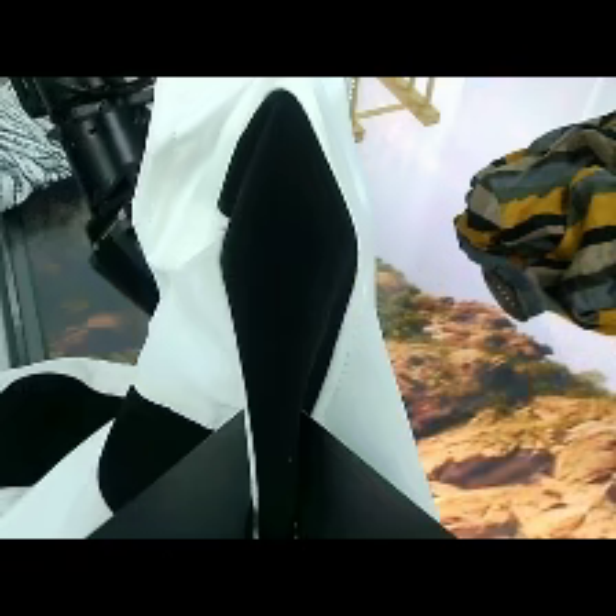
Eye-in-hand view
(1) Depth to point column 92, row 312, please. [millimetres] Reply in plain English.
Solution: Its depth is about 569 millimeters.
(2) Which one's further back, point column 589, row 262 or point column 122, row 171? Reply in plain English.
Solution: Point column 589, row 262 is the farther one.
(3) How far from point column 122, row 171 is point column 92, row 312 (millimetres)? Reply in plain English.
Solution: That's roughly 230 millimeters.
